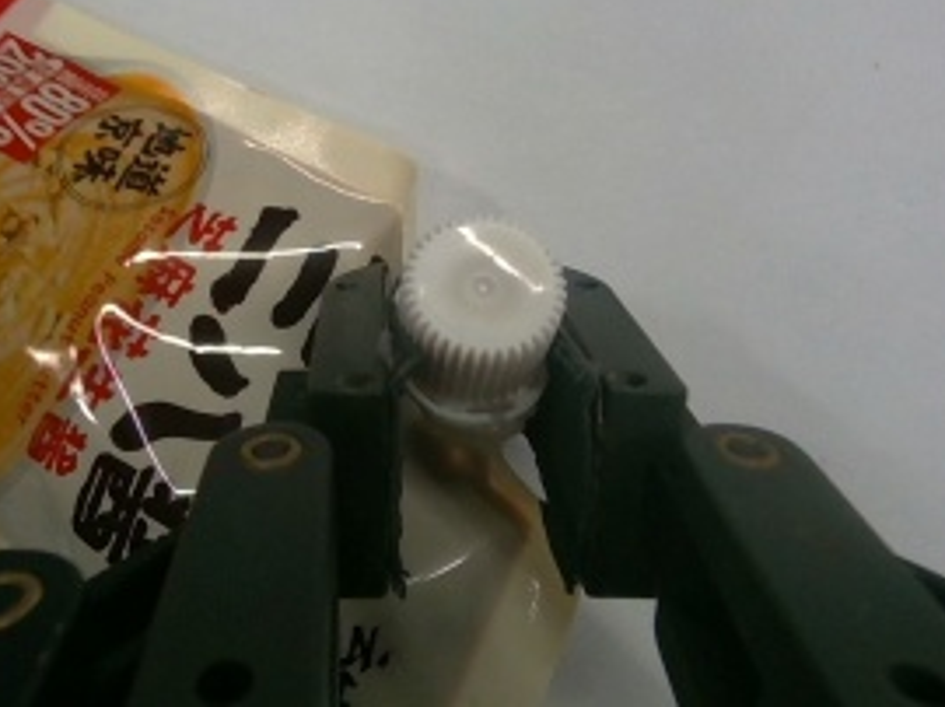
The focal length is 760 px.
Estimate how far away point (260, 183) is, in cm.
12.8
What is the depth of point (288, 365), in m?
0.099
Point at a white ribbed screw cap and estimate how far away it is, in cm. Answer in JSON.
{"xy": [481, 295], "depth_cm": 8.9}
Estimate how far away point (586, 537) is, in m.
0.079
